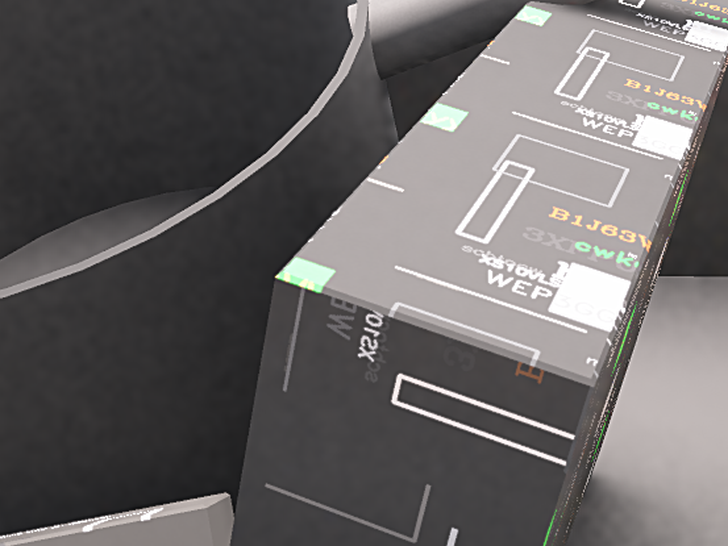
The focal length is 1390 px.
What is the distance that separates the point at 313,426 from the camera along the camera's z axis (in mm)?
229

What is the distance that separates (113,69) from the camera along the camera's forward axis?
0.49m

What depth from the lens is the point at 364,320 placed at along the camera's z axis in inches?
8.54

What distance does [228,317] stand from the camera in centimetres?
33.2

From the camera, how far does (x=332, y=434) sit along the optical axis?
0.23 m

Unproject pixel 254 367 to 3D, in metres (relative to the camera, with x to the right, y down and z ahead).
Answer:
(-0.027, 0.023, 0.344)

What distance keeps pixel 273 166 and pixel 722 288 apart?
30.7 centimetres

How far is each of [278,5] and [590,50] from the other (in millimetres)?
145

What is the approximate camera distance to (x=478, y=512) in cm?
22.5

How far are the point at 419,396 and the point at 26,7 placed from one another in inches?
11.88

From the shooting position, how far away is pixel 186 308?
323mm

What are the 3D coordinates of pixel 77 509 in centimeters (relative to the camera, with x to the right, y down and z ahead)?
(-7.1, 5.9, 34.9)

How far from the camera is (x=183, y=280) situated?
31.9 centimetres

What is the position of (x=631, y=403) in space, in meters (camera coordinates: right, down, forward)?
(0.099, 0.048, 0.513)

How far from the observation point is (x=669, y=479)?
479 mm
